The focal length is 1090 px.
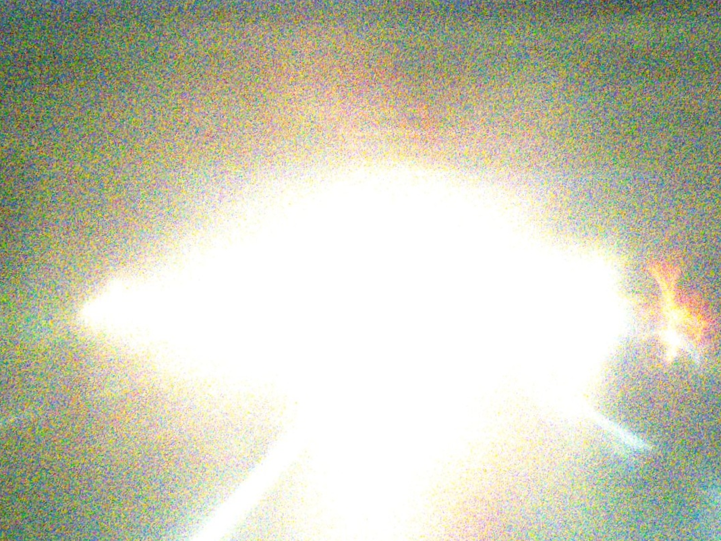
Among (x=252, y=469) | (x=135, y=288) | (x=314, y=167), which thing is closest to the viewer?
(x=252, y=469)

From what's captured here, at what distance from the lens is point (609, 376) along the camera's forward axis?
51.6 meters

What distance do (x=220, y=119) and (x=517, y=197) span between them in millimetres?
33908

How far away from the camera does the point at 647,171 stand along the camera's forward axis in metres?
29.6

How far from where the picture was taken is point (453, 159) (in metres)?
29.1

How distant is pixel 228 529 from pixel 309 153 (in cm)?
2340

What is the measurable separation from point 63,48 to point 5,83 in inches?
104

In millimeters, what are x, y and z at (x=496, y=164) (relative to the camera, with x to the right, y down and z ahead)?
(3903, -2891, 31090)

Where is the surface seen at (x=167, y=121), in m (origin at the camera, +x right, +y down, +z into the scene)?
(-4.54, -3.34, 26.28)

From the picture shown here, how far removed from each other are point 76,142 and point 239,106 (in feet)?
29.7

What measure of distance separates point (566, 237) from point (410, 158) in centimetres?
2940

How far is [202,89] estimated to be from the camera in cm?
2311

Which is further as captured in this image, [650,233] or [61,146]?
[650,233]

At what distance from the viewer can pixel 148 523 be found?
7.62m

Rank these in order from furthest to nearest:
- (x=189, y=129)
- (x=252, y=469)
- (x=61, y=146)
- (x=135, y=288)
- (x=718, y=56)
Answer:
1. (x=135, y=288)
2. (x=61, y=146)
3. (x=189, y=129)
4. (x=718, y=56)
5. (x=252, y=469)

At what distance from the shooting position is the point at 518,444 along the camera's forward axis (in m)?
52.0

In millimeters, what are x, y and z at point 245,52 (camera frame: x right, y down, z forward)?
(-2205, -4036, 21501)

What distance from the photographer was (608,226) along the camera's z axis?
2238 inches

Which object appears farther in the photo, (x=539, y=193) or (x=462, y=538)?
(x=539, y=193)

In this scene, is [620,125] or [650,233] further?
[650,233]

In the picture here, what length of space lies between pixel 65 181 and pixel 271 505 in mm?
27476

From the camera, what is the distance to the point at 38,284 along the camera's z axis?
33999 millimetres

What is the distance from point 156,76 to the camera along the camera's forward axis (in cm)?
2336
